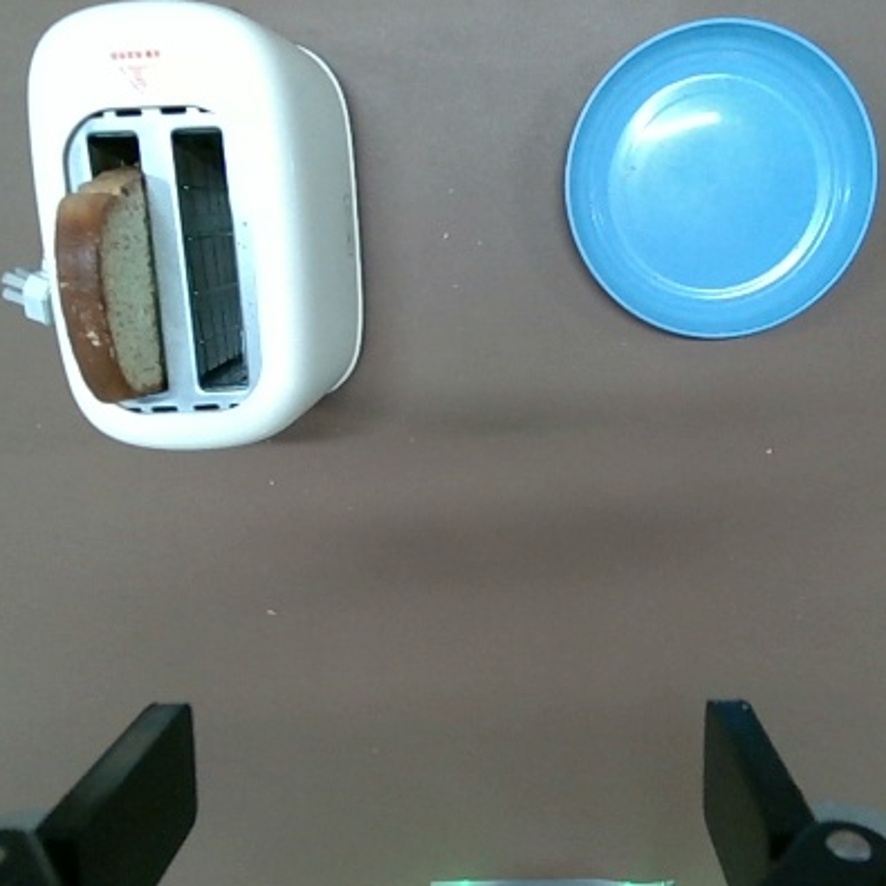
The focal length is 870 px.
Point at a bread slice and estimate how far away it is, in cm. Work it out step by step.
Location: (104, 225)
Edges: (95, 178), (119, 399)
Span in the image = √((119 - 95)² + (399 - 178)²) = 222 px
True span ≈ 10.2 cm
Depth = focal length × true span / span in the image = 870 × 10.2 / 222 = 40.0 cm
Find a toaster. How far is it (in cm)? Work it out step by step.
Location: (178, 90)
Edges: (182, 1), (182, 447)
Span in the image = 447 - 1 = 446 px
True span ≈ 21.6 cm
Depth = focal length × true span / span in the image = 870 × 21.6 / 446 = 42.1 cm
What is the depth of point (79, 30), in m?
0.403
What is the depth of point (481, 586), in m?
0.633
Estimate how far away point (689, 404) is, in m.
0.603
